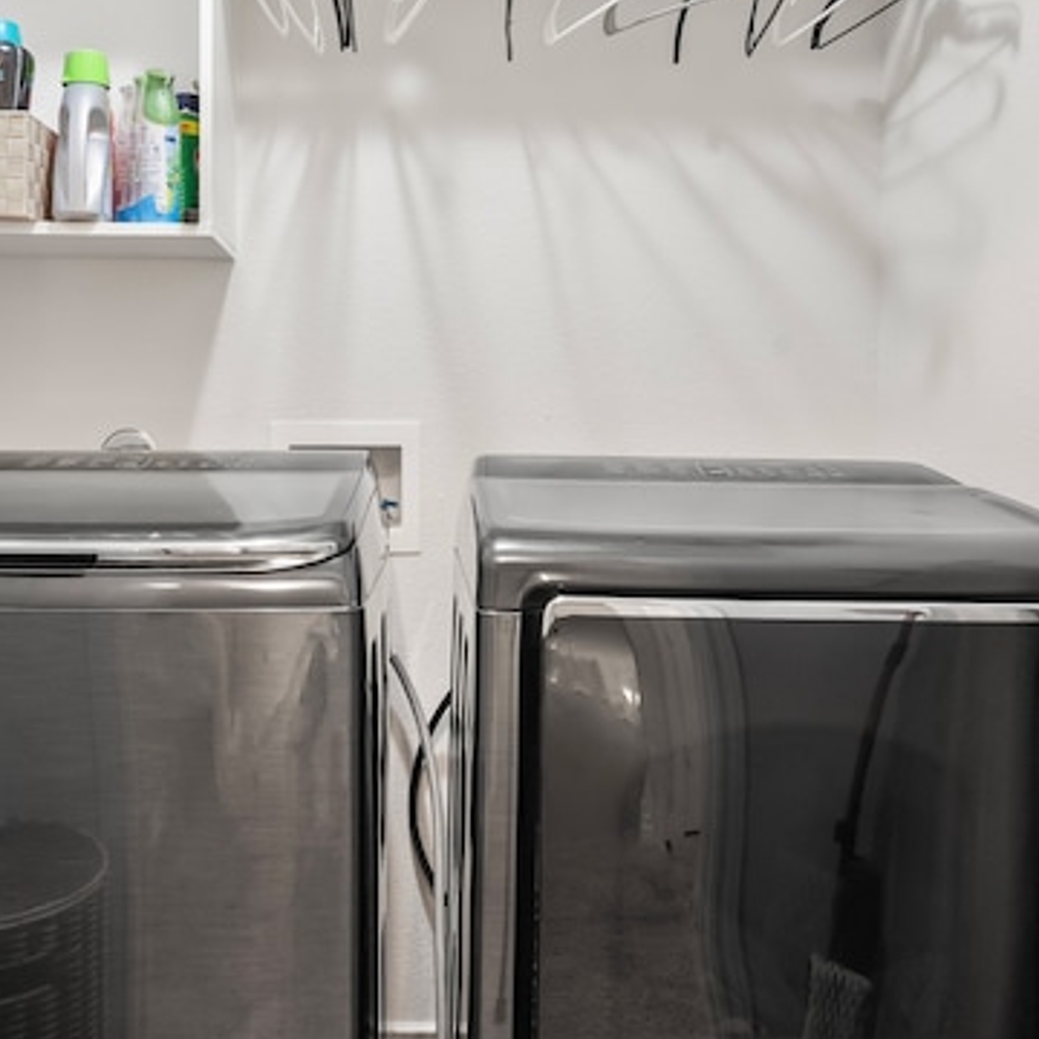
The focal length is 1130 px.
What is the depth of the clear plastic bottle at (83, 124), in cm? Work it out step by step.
Endpoints: (83, 48), (83, 222)
Real size ≈ 20.2 cm
Size in the image = 222 - 48 = 174 px
Distance from the camera = focal length · real size / size in the image = 1130 · 20.2 / 174 = 131.2 cm
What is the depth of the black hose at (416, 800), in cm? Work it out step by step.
Endpoints: (447, 690), (430, 890)
Real size ≈ 27.3 cm
Size in the image = √((447 - 430)² + (890 - 690)²) = 201 px
Distance from the camera = focal length · real size / size in the image = 1130 · 27.3 / 201 = 153.5 cm
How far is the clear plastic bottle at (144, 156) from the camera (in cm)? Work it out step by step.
Endpoints: (152, 70), (148, 223)
Real size ≈ 18.5 cm
Size in the image = √((152 - 148)² + (223 - 70)²) = 153 px
Distance from the camera = focal length · real size / size in the image = 1130 · 18.5 / 153 = 136.6 cm
